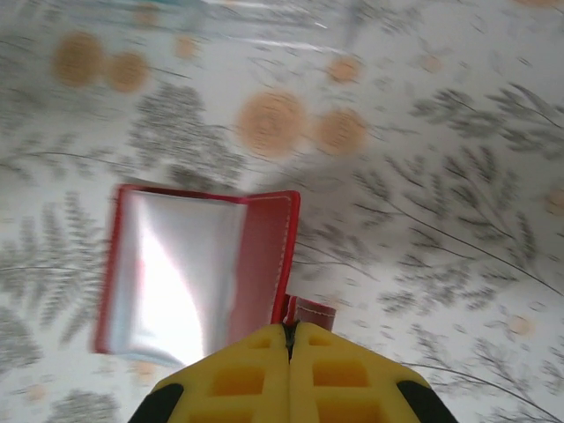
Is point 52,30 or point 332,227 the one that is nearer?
point 332,227

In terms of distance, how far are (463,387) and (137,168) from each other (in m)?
0.23

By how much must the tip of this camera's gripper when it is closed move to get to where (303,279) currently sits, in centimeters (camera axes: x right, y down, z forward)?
(1.0, 0.4, 10.4)

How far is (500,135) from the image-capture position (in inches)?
7.28

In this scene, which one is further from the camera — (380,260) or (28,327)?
(28,327)

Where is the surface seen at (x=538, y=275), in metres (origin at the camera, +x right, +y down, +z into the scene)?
(0.131, 0.033, 0.176)

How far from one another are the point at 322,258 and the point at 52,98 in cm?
21.6

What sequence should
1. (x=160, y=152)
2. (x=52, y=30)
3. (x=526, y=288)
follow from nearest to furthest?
(x=526, y=288) → (x=160, y=152) → (x=52, y=30)

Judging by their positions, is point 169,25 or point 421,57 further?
point 169,25

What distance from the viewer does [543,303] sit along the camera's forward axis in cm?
17.5

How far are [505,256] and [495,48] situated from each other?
4.53 inches

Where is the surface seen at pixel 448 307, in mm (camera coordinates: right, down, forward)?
(87, 51, 183)

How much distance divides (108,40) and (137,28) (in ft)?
0.07

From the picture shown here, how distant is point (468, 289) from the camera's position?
18.1 centimetres

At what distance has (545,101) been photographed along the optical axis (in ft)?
0.60

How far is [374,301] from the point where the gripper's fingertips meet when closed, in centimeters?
10.8

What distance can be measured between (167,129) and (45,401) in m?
0.19

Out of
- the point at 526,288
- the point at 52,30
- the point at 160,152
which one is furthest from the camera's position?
the point at 52,30

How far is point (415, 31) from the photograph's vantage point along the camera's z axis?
0.647ft

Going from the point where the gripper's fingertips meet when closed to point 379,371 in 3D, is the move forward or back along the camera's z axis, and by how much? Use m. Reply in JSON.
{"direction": "back", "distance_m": 0.028}

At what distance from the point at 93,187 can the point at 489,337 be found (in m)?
0.25

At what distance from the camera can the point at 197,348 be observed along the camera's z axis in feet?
0.65

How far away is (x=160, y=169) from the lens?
0.22 m

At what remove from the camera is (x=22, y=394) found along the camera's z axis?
0.729ft

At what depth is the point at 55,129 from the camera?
0.23 metres

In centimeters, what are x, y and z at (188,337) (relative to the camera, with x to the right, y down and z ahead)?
(-5.6, 7.3, 20.0)

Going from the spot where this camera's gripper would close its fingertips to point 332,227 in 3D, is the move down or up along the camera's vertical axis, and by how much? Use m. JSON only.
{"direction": "up", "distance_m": 0.026}
